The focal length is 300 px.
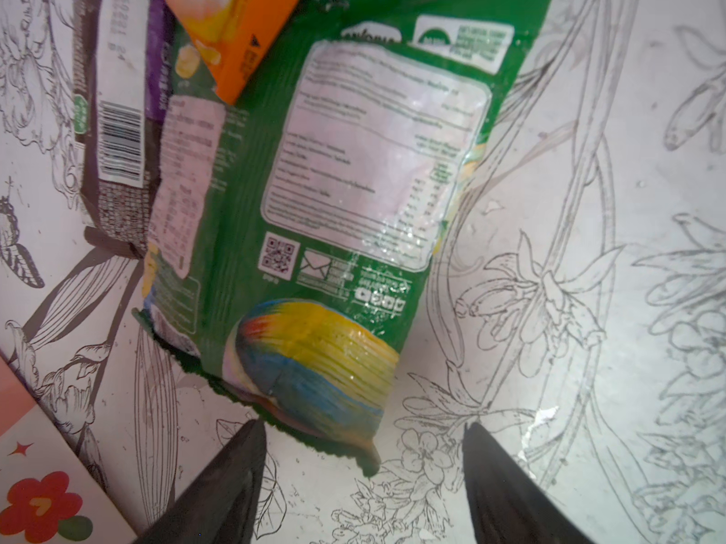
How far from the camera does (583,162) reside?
0.095 m

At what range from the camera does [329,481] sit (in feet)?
0.485

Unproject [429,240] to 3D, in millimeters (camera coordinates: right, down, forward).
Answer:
(21, -10, 98)

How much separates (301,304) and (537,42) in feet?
0.351

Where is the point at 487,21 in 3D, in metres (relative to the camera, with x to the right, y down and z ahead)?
(0.037, -0.069, 0.089)

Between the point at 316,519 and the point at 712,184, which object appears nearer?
the point at 712,184

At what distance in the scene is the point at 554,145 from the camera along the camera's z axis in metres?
0.096

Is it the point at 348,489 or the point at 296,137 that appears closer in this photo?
the point at 296,137

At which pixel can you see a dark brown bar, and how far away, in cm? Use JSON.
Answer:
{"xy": [108, 141], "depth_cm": 13.2}

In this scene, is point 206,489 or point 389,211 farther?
point 389,211

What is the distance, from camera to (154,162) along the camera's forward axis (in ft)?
0.447

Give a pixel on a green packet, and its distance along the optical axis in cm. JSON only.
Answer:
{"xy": [344, 188], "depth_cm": 9.7}

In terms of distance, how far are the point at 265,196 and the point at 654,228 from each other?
0.120m

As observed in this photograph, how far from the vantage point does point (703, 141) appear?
85 mm

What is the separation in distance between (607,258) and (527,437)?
66 mm

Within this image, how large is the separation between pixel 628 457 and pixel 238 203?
154 mm

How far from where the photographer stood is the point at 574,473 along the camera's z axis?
0.362ft

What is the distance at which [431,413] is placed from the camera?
0.125 meters

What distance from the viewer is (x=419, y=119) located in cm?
9.3
